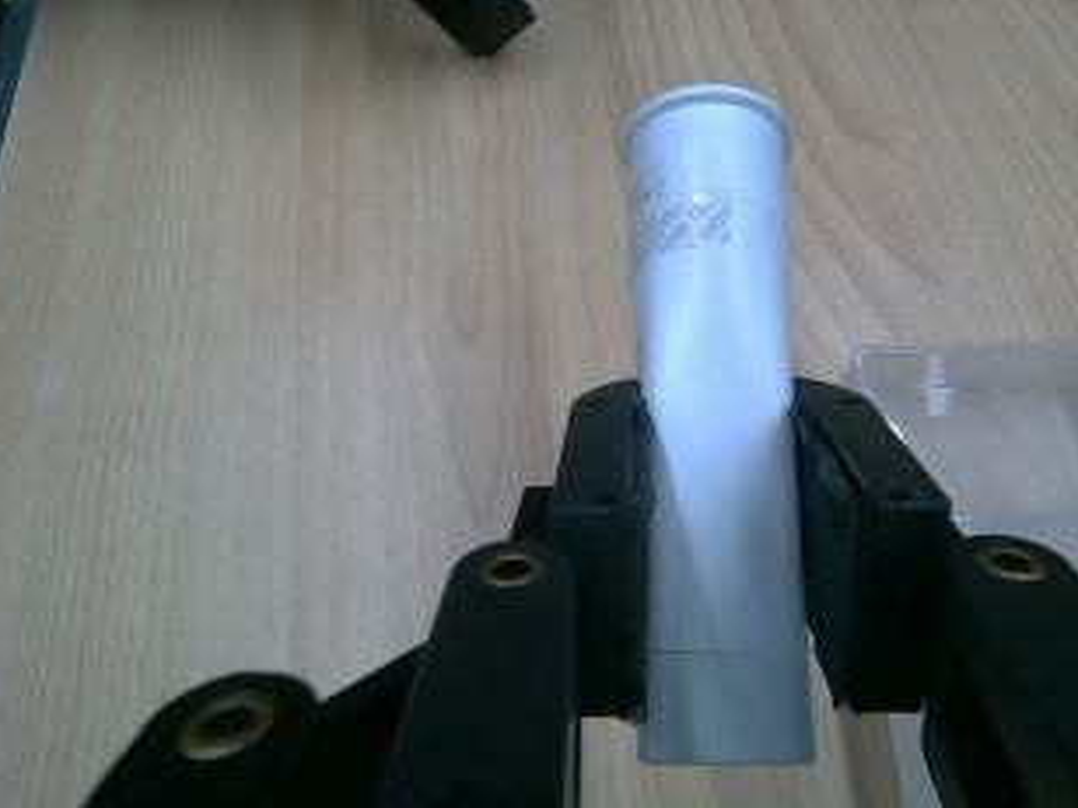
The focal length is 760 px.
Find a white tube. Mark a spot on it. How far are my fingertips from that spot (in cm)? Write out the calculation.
Where the fingertips would meet: at (709, 432), depth ≈ 11.2 cm
White tube: at (712, 372), depth ≈ 8.9 cm
Forward = object depth - fingertip depth = 8.9 - 11.2 = -2.3 cm
Right of the fingertips ≈ -0.2 cm
Down from the fingertips ≈ -0.8 cm
Total distance = √(forward² + right² + down²) = √((-2.3)² + (-0.2)² + (-0.8)²) = 2.4 cm
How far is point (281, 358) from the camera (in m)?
0.19
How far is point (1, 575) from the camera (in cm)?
16.2
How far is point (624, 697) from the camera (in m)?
0.08
